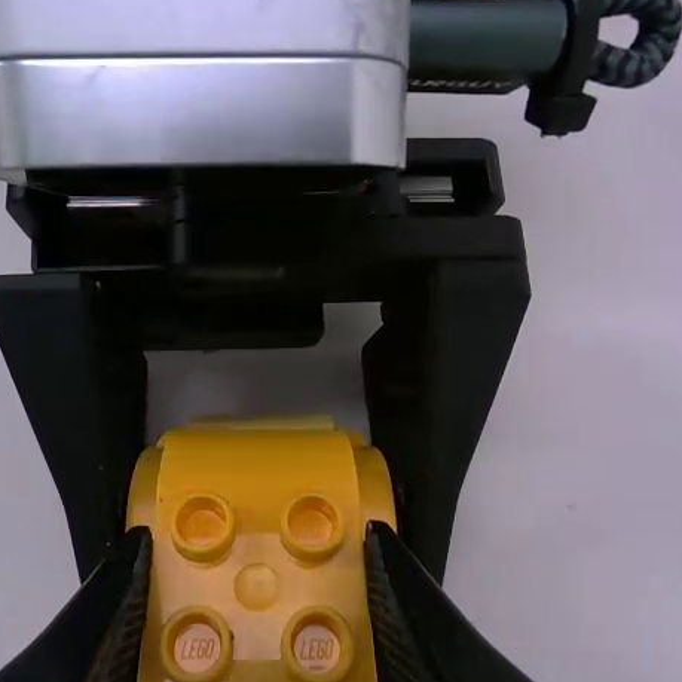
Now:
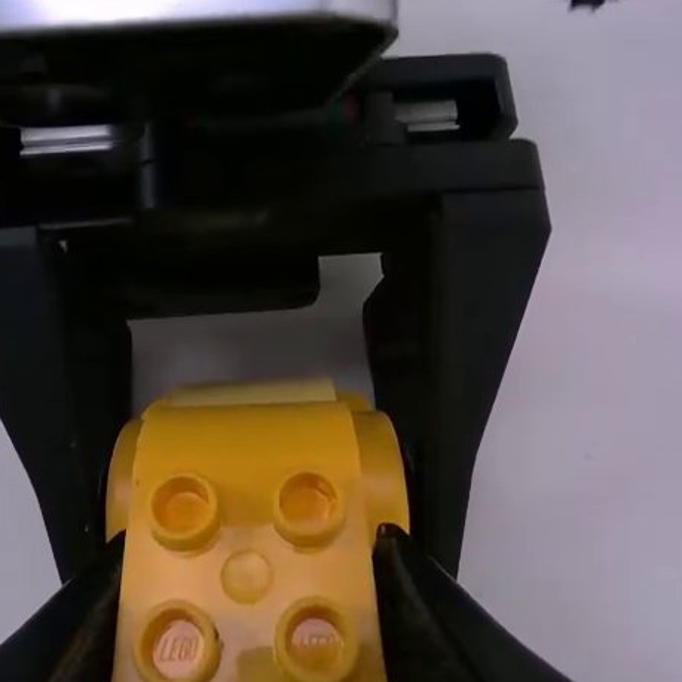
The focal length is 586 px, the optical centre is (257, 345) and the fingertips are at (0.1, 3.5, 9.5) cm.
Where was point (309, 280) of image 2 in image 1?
[316, 325]
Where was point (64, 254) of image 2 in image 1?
[99, 294]
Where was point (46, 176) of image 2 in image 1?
[85, 223]
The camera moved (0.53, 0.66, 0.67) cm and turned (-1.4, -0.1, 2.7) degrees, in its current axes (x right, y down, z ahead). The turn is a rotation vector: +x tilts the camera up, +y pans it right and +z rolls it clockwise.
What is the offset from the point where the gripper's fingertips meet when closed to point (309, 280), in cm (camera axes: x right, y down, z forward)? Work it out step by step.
Same point in image 1: (316, 325)
Lens distortion: small
Without the rotation = (316, 325) rotated by (1.4, 0.1, -2.7) degrees = (316, 308)
Shift in y = 308 - 280 = 28 px
Pixels from centre = 308 - 345 = -37 px
Depth = (focal length × move down - pixels from centre × move ahead) / shift = (586 × 0.66 - (-37) × 0.67) / 28 = (386.76 - (-24.79)) / 28 = 411.55 / 28 = 14.7 cm
Right of the camera = (x - centre x) × depth / focal length = (309 - 257) × 14.7 / 586 = 1.3 cm
Down from the camera = (y - centre y) × depth / focal length = (280 - 345) × 14.7 / 586 = -1.6 cm
From the fingertips = (right, down, depth) - fingertips = (1.3, -1.6, 14.7) - (0.1, 3.5, 9.5) = (1.2, -5.1, 5.2) cm
Would closing now pinch that exact spot? no
